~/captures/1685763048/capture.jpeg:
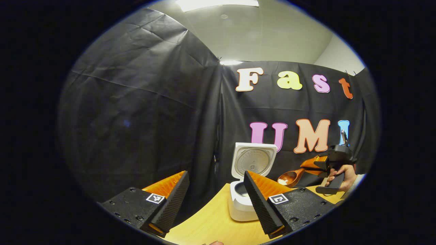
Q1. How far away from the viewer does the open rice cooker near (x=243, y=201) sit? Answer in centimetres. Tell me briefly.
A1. Roughly 27.5 centimetres from the viewpoint.

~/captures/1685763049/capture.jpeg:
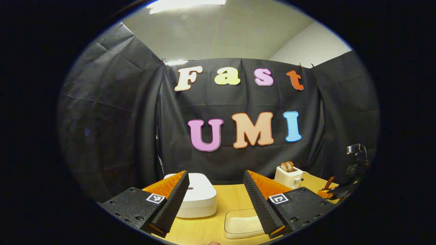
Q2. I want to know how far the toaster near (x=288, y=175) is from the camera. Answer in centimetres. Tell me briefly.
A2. 45.6 centimetres from the camera.

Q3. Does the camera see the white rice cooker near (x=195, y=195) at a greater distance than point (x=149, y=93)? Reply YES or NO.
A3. NO.

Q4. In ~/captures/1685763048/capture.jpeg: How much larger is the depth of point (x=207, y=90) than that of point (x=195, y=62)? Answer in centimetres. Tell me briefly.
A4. 21.0 centimetres behind.

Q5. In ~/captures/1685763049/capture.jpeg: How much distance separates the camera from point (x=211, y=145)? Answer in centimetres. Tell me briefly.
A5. Close to 86.7 centimetres.

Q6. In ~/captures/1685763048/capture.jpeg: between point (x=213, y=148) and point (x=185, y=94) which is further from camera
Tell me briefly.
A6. Point (x=213, y=148) is the more distant one.

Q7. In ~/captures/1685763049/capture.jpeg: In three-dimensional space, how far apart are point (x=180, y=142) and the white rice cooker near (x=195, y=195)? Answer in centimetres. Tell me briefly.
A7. Roughly 63.9 centimetres in a straight line.

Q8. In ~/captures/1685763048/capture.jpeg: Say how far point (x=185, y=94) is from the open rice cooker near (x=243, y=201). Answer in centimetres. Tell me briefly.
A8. Somewhere around 64.5 centimetres.

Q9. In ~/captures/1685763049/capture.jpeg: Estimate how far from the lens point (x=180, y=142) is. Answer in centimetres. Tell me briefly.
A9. I'd estimate 88.4 centimetres.

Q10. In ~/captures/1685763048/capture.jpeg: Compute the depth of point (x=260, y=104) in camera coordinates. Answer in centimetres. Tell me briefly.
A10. 88.7 centimetres or so.

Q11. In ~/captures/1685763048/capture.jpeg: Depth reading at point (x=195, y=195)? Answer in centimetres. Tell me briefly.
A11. 69.8 centimetres from the camera.

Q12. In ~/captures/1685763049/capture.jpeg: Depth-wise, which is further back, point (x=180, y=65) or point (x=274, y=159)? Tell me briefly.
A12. Point (x=180, y=65) is the farther one.

